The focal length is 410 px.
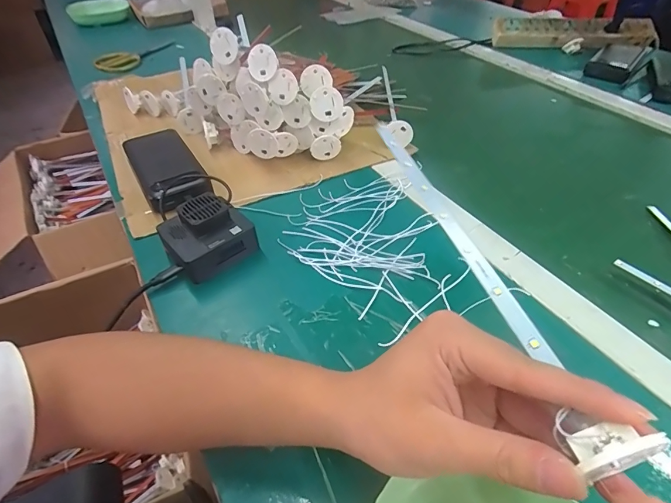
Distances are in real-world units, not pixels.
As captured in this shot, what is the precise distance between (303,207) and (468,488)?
312 mm

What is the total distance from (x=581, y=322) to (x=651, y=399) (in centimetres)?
7.3

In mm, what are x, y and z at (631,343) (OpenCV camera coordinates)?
(249, 77, 343)

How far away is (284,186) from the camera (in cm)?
49.9

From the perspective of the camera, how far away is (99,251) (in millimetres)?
1193

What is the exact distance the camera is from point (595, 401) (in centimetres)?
15.7

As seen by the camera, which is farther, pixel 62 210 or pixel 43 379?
pixel 62 210

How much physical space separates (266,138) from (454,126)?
291mm

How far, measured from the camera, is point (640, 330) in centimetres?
35.5

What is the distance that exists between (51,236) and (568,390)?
4.241 feet

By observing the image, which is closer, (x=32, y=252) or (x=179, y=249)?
(x=179, y=249)

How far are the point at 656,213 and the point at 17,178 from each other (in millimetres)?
1545

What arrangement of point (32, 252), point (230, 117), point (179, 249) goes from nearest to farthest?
point (179, 249), point (230, 117), point (32, 252)

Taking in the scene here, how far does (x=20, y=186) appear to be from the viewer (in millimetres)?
1185

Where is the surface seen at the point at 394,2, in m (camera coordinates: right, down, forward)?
(0.172, -0.730, 1.192)

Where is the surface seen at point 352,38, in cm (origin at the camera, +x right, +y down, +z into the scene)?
(4.9, -60.4, 115.7)

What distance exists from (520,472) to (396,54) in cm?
91.3

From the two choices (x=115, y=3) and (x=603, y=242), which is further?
(x=115, y=3)

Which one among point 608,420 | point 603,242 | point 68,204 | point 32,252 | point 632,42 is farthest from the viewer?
point 32,252

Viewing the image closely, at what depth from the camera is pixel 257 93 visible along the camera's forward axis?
1.547 ft

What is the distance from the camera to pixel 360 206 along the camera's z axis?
468mm

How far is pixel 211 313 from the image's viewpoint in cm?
37.6

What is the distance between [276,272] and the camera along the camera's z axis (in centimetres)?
40.2
